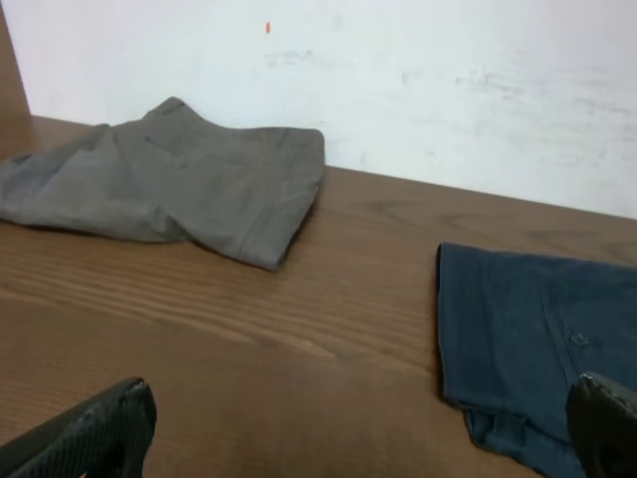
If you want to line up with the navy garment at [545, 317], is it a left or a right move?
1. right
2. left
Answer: 1. right
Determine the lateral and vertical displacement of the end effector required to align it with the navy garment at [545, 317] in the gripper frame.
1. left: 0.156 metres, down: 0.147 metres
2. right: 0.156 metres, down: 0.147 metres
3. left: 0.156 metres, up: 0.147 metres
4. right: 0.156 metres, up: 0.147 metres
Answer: 2. right: 0.156 metres, down: 0.147 metres
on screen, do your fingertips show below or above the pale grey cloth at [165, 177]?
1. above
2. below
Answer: 2. below
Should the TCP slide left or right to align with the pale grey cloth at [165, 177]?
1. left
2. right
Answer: 1. left
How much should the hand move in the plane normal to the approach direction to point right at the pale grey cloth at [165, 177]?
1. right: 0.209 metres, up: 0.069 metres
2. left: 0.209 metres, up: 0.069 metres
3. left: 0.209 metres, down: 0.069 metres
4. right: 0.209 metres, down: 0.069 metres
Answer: 3. left: 0.209 metres, down: 0.069 metres
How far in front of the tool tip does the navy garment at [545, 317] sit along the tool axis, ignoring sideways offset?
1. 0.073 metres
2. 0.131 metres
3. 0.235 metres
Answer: 3. 0.235 metres
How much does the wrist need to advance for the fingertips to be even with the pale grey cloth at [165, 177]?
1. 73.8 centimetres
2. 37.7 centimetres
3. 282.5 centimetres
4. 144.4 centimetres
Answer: 2. 37.7 centimetres
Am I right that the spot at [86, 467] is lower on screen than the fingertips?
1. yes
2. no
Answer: 1. yes
